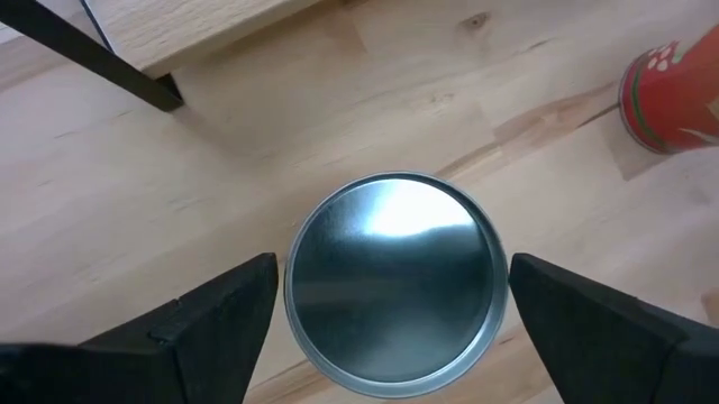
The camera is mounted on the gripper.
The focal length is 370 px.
From fingertips to the silvery can lid at pixel (x=393, y=282), what's the distance, in millimeters?
=> 4 millimeters
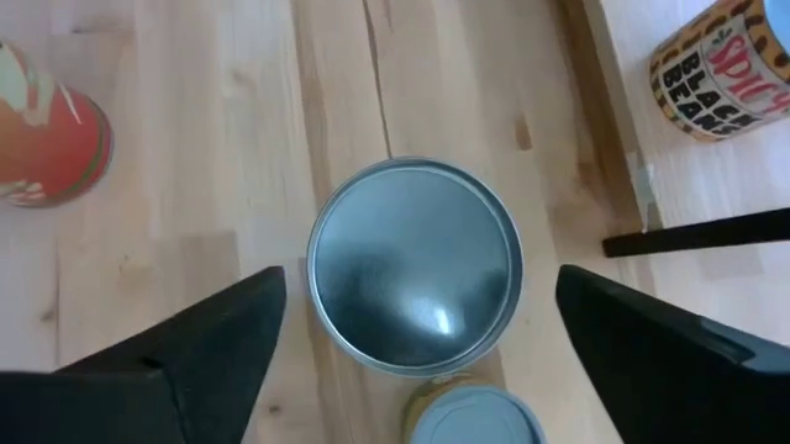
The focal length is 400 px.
From fingertips to the silver-topped can at pixel (x=414, y=262), what's the distance?
(A) 25 millimeters
(B) 168 millimeters
(C) 47 millimeters
(D) 89 millimeters
=> A
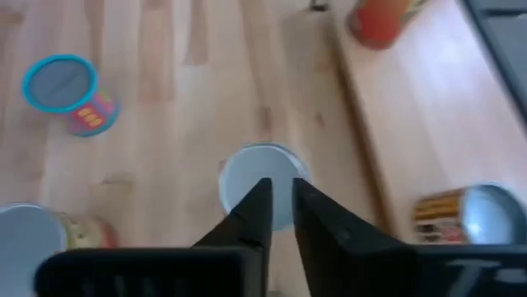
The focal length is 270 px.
From fingertips to the silver-topped can at pixel (x=251, y=169), what's the distance?
(A) 52 millimeters
(B) 102 millimeters
(C) 200 millimeters
=> B
